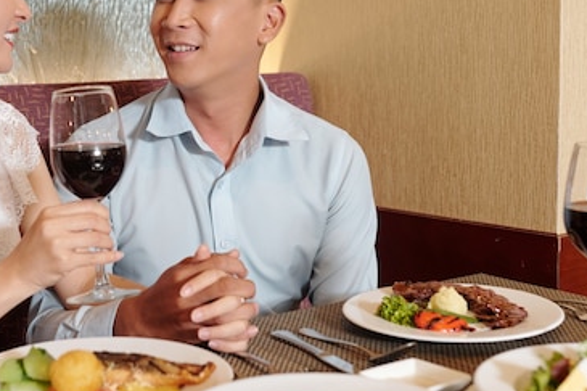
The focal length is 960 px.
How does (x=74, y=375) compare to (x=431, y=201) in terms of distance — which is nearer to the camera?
(x=74, y=375)

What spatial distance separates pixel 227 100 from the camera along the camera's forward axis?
215cm

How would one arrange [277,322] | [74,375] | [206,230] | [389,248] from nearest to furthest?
[74,375] → [277,322] → [206,230] → [389,248]

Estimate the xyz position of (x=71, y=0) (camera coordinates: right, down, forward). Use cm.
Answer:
(-64, -56, 270)

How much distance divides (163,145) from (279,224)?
0.31 m

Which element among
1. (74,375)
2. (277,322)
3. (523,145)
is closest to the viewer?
(74,375)

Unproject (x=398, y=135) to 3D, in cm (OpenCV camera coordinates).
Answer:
(31, -17, 283)

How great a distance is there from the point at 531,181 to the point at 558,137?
0.46ft

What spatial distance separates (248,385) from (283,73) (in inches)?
83.3

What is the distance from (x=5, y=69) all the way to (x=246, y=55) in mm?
598

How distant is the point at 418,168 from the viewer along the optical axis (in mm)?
2775

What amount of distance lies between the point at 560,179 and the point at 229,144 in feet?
2.69

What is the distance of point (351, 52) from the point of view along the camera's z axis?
117 inches

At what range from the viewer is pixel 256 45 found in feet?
7.27

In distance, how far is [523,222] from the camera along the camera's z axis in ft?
8.11

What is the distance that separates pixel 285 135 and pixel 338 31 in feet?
3.28

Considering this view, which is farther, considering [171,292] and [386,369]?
[171,292]

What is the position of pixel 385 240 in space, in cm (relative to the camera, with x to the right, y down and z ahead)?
(27, 13, 290)

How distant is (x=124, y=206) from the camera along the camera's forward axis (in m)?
2.06

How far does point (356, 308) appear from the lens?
1447 mm

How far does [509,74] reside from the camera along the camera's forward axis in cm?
247

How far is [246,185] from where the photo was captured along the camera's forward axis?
2.10 m
